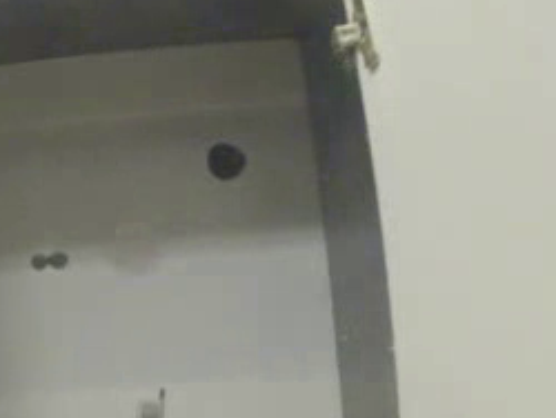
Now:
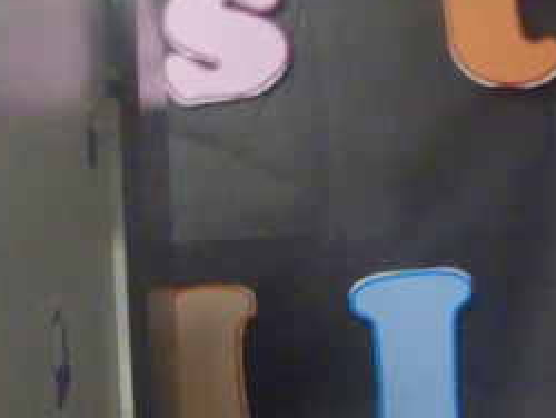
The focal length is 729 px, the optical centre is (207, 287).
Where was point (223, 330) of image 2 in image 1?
hidden
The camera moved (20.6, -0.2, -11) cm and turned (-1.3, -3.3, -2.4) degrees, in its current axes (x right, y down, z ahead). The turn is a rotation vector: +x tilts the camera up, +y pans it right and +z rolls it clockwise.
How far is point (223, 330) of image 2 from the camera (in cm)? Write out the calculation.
Same point in image 1: hidden, so can't triangulate
Depth ≈ 99.3 cm
